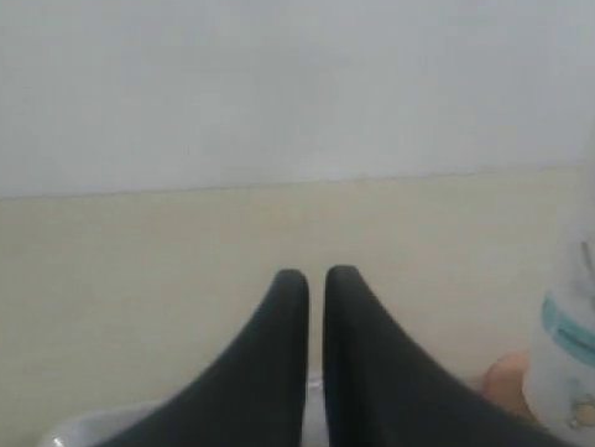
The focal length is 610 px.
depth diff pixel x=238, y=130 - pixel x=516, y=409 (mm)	254
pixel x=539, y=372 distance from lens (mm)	399
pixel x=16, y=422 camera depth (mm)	398
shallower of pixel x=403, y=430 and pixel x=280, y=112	pixel x=403, y=430
